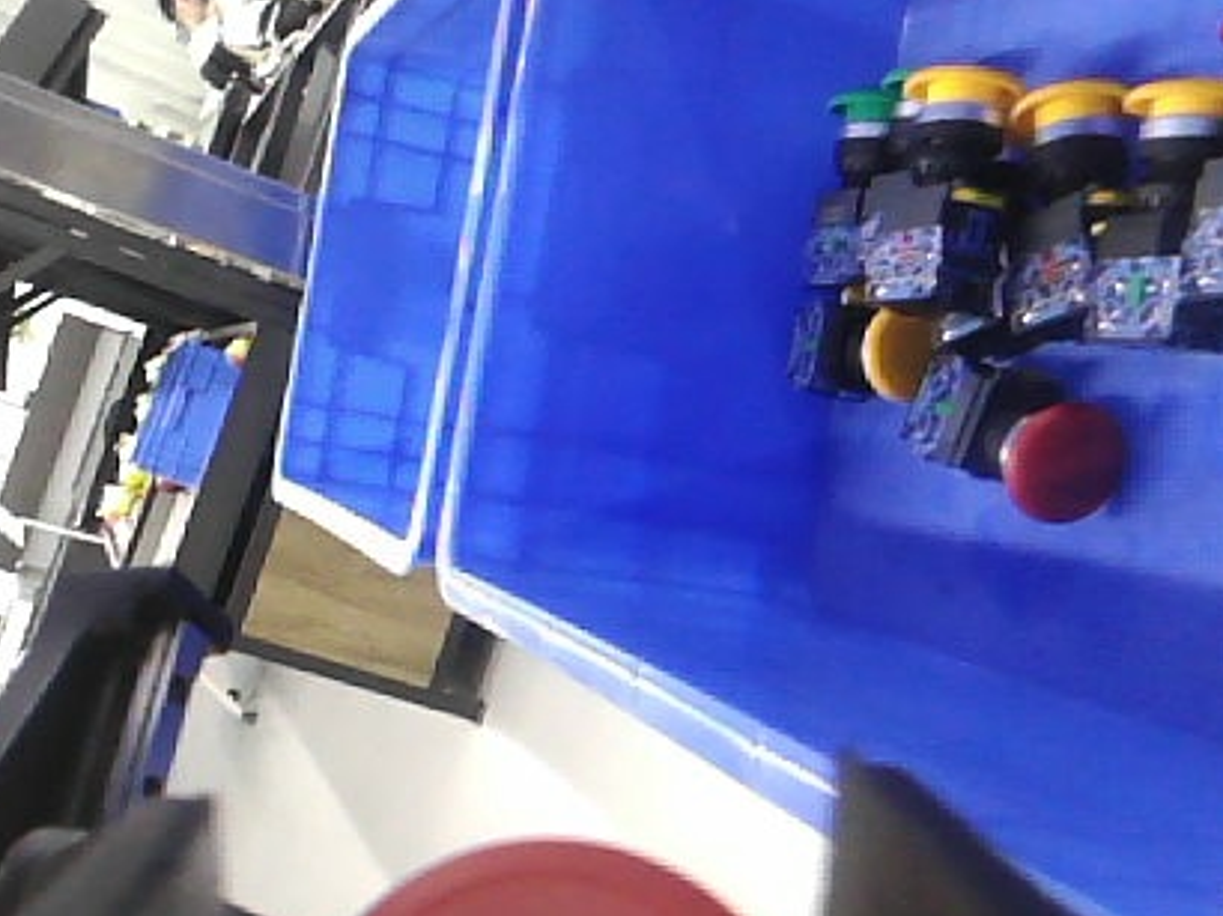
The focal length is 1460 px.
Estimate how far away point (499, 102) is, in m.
0.590
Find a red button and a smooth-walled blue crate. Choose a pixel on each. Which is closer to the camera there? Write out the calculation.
Red button: pixel (1069, 455), depth ≈ 44.4 cm
Smooth-walled blue crate: pixel (431, 58), depth ≈ 95.4 cm
Comparison: 44.4 < 95.4
Closer: red button
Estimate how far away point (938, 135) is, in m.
0.490
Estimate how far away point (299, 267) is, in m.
1.048
